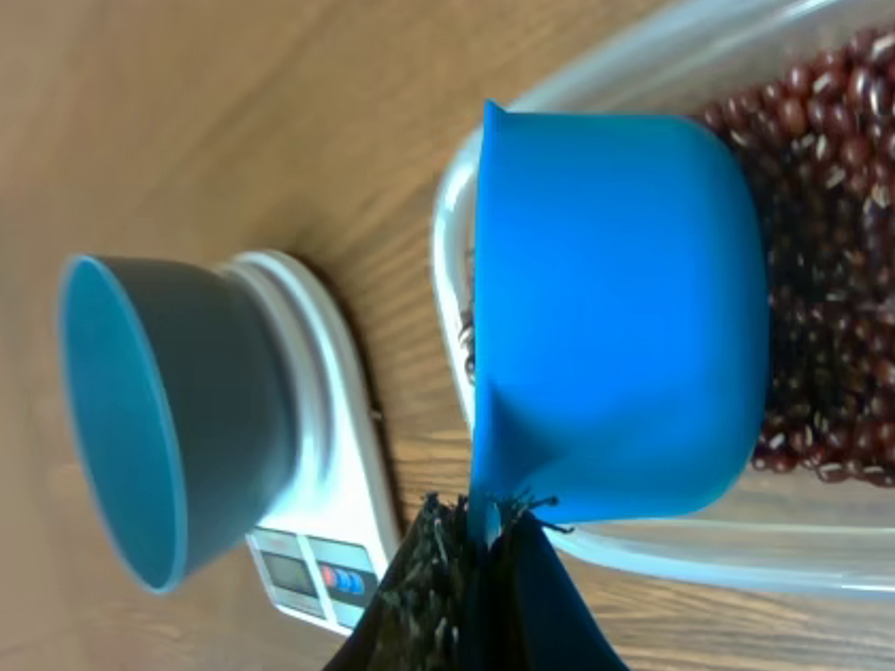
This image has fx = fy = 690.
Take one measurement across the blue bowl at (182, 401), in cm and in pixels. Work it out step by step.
Actual size ≈ 13.7 cm
Edges: (154, 260), (208, 560)
Size in pixels = √((208 − 154)² + (560 − 260)²) = 305 px
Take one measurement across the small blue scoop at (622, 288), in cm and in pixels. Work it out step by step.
Actual size ≈ 7.3 cm
Edges: (618, 519), (625, 117)
Size in pixels = √((625 − 618)² + (519 − 117)²) = 402 px
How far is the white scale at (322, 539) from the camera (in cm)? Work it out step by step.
Actual size ≈ 21.0 cm
Edges: (297, 262), (332, 629)
Size in pixels = √((332 − 297)² + (629 − 262)²) = 369 px
Distance = focal length × actual size / size in pixels = 690 × 21.0 / 369 = 39.3 cm
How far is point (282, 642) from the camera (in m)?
0.479
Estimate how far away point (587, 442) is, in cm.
11.0
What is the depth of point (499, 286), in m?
0.110
